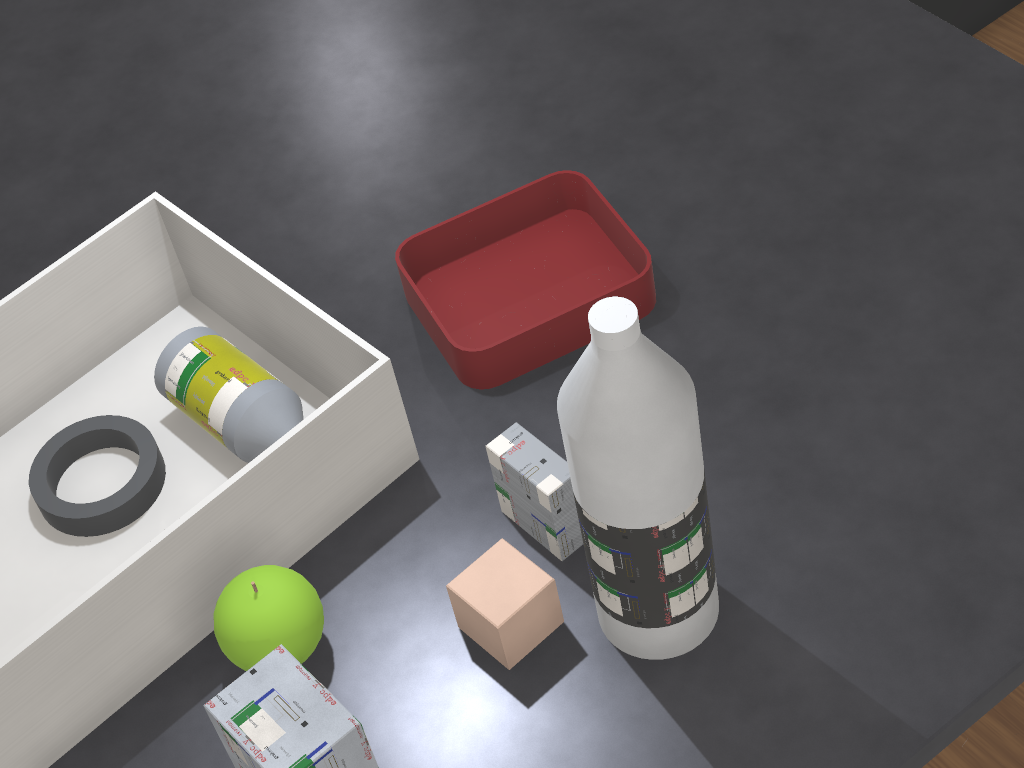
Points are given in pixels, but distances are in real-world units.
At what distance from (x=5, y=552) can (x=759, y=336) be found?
625 millimetres

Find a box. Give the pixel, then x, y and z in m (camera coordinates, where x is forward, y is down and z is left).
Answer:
(535, 490), at (1.331, 0.077, -0.017)

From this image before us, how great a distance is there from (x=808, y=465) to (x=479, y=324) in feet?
1.02

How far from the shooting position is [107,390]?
1561 millimetres

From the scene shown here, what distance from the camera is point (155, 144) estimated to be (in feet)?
5.82

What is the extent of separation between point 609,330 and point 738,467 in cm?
34.6

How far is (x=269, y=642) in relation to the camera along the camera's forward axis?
51.19 inches

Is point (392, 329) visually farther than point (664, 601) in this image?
Yes

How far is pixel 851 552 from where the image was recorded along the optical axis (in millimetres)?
1346

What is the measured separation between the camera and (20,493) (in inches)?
59.01

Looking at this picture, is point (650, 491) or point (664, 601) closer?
point (650, 491)

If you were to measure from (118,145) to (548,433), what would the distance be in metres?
0.58

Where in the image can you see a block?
(505, 603)

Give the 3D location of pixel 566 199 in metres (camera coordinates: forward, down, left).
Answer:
(1.615, -0.161, -0.048)

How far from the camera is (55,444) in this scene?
58.89 inches

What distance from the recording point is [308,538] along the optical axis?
1.41 m

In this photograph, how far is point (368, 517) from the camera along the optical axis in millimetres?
1433

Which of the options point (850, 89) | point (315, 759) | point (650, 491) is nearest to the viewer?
point (315, 759)

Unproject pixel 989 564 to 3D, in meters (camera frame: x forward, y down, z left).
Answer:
(1.322, 0.129, -0.341)
